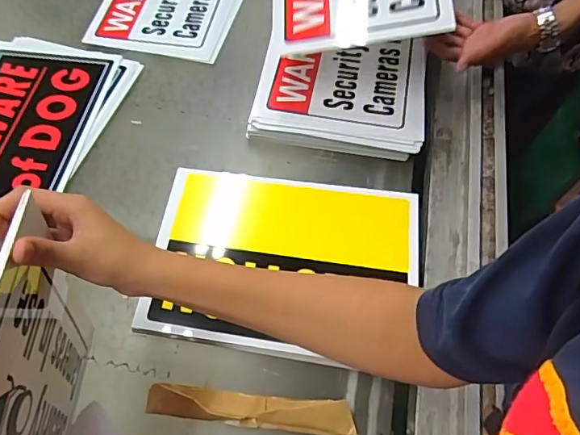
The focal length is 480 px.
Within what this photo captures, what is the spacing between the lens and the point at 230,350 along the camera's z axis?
1.999 feet

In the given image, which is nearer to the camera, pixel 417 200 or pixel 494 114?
pixel 417 200

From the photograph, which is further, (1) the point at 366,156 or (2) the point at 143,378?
(1) the point at 366,156

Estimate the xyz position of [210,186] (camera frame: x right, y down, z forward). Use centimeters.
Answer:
(-12.3, -4.8, 72.3)

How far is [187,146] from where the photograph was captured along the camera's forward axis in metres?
0.77

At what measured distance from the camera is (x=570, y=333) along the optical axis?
26.9 centimetres

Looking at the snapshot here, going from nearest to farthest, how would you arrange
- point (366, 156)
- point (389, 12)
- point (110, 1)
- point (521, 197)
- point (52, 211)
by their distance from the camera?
1. point (52, 211)
2. point (389, 12)
3. point (366, 156)
4. point (110, 1)
5. point (521, 197)

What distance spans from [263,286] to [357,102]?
0.46 m

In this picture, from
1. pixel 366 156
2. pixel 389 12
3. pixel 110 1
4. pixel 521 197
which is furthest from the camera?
pixel 521 197

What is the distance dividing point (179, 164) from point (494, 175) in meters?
0.48

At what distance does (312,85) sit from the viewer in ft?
2.56

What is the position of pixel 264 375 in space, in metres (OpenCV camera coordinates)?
(-0.032, 0.194, 0.592)

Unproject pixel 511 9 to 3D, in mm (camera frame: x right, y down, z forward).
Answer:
(396, -375, 896)

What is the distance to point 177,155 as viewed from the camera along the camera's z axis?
76.2 centimetres

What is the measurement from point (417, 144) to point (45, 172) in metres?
0.58

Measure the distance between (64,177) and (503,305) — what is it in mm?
650

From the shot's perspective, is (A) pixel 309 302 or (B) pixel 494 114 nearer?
(A) pixel 309 302

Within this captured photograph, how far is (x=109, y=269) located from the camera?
36.1 cm

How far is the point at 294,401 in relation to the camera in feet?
1.86

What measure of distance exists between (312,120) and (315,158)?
59 millimetres

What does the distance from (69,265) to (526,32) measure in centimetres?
67.6

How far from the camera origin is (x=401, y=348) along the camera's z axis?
1.293 feet

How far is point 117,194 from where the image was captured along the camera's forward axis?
0.71 meters
